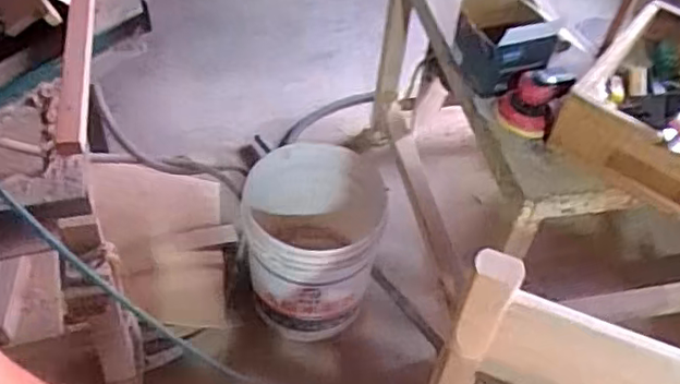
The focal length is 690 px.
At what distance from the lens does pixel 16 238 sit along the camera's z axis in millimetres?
912

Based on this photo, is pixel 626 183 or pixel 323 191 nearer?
pixel 626 183

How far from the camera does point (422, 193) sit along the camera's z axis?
1738 millimetres

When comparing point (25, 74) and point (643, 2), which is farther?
point (643, 2)

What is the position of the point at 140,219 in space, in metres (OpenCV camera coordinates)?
(-0.517, 0.072, 1.773)

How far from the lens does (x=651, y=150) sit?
107.2 cm

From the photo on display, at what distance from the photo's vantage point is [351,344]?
1.618 metres

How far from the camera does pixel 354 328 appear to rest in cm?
161.6

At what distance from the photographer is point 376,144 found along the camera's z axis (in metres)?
2.051

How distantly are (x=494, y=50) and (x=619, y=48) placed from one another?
0.857 feet

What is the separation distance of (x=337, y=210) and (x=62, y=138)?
872mm

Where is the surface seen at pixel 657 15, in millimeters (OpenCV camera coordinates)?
(577, -320, 1245)

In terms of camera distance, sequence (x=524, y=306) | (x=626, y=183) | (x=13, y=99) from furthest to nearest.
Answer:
(x=626, y=183)
(x=13, y=99)
(x=524, y=306)

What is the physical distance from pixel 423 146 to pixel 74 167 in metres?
1.353

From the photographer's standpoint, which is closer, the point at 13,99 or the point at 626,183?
the point at 13,99

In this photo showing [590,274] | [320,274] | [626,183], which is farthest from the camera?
[590,274]

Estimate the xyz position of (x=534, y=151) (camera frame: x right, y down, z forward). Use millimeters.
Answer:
(337, -71, 1188)

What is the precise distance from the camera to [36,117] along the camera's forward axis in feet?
3.151

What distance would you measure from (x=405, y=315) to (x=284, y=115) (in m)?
0.781

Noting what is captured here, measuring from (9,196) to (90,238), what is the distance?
0.118 meters

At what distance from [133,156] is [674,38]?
107.0 centimetres

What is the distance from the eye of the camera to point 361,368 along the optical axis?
1563mm

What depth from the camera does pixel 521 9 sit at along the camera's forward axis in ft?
4.511
